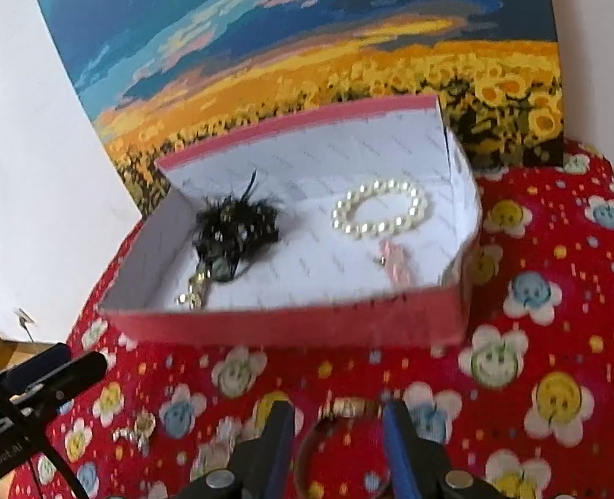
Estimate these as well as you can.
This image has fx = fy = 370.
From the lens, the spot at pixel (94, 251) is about 65.8 centimeters away.
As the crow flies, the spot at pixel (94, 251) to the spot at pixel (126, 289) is 44.9 centimeters.
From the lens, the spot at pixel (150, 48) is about 31.0 centimeters away.
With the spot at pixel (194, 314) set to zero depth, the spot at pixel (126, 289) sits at 8.3 centimeters.
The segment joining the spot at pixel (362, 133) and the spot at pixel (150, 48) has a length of 23.7 centimeters.
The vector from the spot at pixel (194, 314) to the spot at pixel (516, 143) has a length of 29.3 centimeters.
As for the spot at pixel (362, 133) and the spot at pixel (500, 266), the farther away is the spot at pixel (362, 133).
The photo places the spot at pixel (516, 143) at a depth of 27.5 centimeters.
